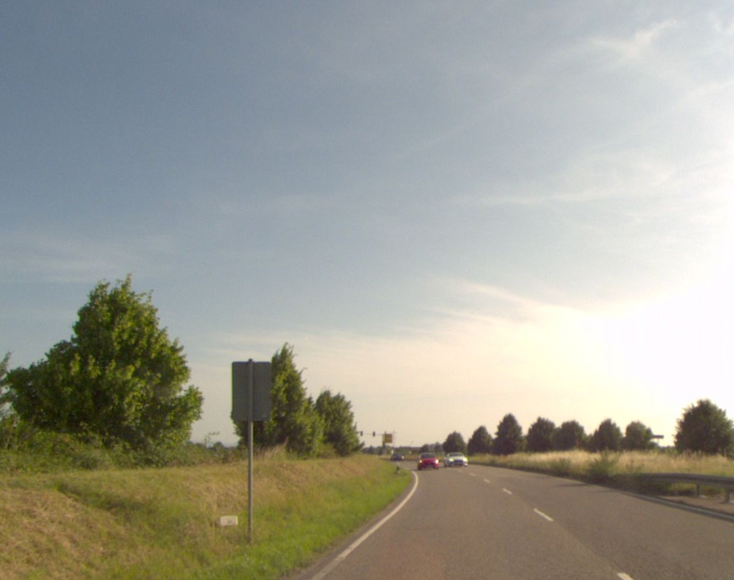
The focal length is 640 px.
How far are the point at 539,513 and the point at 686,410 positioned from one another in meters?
50.1

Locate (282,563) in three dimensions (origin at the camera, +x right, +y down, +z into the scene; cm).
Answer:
(-118, 371, 851)

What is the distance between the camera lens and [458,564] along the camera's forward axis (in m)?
8.54

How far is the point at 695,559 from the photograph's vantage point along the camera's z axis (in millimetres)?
7970

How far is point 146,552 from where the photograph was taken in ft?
27.6

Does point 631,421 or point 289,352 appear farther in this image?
point 631,421

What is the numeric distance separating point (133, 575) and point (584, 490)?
1929 centimetres

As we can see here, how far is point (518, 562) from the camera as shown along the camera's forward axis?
848 cm

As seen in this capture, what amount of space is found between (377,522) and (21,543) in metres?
8.76

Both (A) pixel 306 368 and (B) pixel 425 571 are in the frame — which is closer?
(B) pixel 425 571

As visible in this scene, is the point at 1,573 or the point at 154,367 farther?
the point at 154,367

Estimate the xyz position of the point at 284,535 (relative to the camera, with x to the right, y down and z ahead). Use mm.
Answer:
(-1474, 4279, 11045)

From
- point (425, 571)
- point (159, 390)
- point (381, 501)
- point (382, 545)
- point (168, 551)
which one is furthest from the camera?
point (381, 501)

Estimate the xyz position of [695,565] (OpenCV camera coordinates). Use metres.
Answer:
(4.37, 3.56, 7.41)

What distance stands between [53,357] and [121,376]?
187 centimetres

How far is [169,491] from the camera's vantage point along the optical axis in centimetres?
1136

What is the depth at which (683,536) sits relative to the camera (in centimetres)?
994

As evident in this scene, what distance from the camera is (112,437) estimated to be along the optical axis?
1719 cm

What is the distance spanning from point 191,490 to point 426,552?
474 cm

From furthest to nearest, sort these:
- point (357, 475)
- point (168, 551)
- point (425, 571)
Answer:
point (357, 475)
point (168, 551)
point (425, 571)

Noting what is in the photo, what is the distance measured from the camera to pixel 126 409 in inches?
599

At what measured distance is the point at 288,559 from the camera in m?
8.82

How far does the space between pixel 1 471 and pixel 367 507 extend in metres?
8.64
